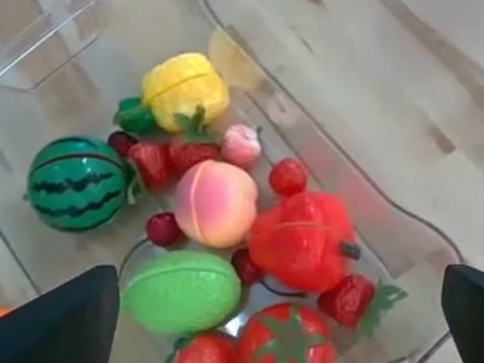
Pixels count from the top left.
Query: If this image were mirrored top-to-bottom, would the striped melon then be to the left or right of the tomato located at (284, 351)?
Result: left
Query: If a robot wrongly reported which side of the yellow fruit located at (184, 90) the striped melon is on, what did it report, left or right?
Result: right
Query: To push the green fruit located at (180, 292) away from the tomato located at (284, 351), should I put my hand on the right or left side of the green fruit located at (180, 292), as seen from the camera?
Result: right
